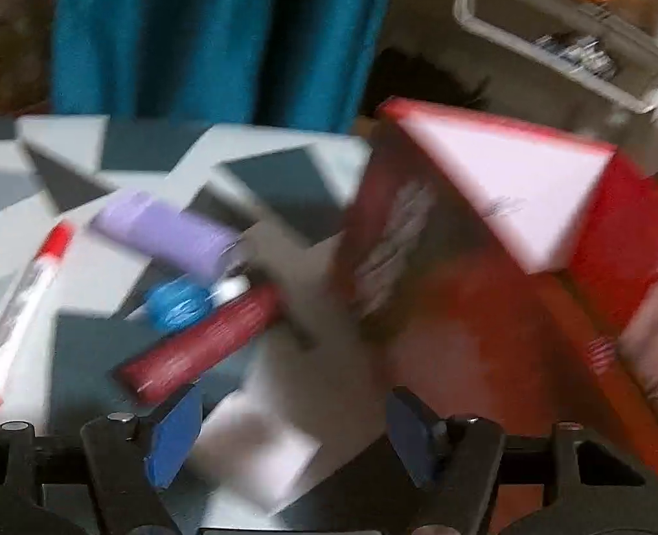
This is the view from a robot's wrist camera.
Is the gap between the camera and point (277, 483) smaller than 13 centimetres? No.
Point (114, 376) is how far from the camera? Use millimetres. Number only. 222
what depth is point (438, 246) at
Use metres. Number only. 0.209
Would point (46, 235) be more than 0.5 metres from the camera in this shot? No.
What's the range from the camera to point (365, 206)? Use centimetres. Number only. 27.5
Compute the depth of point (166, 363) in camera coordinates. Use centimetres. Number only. 21.4
